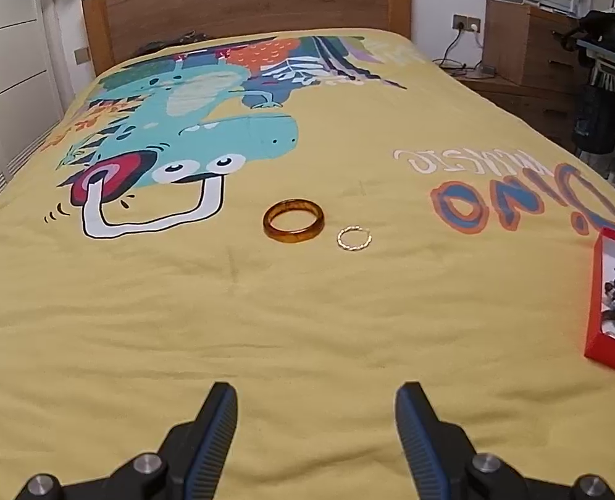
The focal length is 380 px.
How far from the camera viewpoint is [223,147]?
0.684m

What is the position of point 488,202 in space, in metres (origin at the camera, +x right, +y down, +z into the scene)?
(0.256, -0.073, 0.494)

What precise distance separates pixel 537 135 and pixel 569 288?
0.565 meters

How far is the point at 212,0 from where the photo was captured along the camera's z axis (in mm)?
1449

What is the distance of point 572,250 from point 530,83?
5.041ft

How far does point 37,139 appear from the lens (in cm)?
140.6

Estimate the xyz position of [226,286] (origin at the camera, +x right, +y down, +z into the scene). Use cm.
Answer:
(-8.6, 3.8, 39.9)

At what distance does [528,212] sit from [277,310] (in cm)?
37.6

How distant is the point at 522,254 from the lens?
1.346ft

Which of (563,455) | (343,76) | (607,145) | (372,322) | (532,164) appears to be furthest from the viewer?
(607,145)

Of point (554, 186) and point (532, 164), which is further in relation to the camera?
point (532, 164)

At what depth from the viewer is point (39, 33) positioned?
131.0 centimetres

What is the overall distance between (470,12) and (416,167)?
5.577 ft

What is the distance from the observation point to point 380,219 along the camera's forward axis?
1.539 feet

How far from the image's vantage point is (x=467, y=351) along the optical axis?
1.021ft

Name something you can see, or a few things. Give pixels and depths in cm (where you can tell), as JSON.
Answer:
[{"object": "amber bangle", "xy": [293, 221]}, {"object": "yellow bedspread", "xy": [262, 318], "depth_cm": 36.2}, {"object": "wooden headboard", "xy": [253, 3], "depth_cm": 148.3}, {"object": "red box", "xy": [602, 301]}, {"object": "nightstand", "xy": [525, 41], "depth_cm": 136.4}, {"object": "thin gold ring-shaped bracelet", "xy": [354, 238]}]

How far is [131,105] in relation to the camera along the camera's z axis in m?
1.053

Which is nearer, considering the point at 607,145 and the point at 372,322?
the point at 372,322
